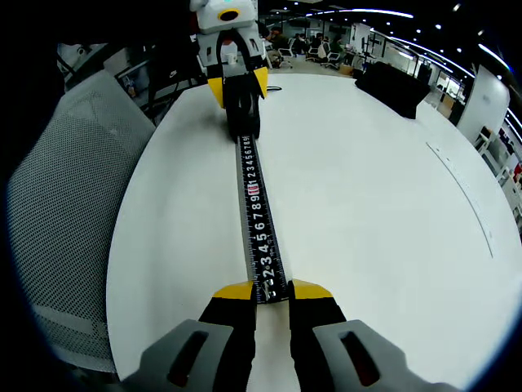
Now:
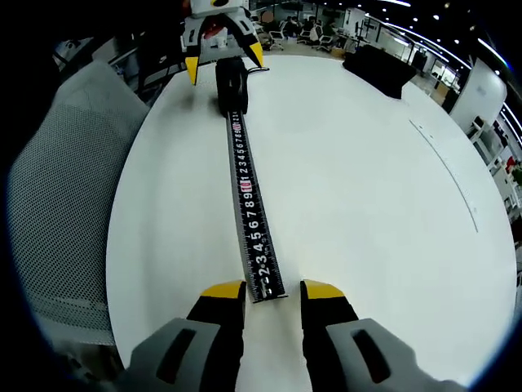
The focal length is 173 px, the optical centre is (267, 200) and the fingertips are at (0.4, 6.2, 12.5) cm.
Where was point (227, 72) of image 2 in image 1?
[236, 91]
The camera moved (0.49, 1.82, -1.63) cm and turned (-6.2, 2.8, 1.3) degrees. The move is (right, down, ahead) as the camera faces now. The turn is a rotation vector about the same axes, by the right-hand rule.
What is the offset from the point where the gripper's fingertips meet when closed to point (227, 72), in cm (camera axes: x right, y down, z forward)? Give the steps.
Match in image 1: (236, 91)
Lens distortion: too large to triangulate
Estimated depth ≈ 19.2 cm
Right of the camera ≈ -5.7 cm
Down from the camera ≈ -18.2 cm
Offset = (right, down, depth) - fingertips = (-5.7, -18.2, 19.2) - (0.4, 6.2, 12.5) = (-6.1, -24.4, 6.7) cm
Is that point where the fingertips would close? no
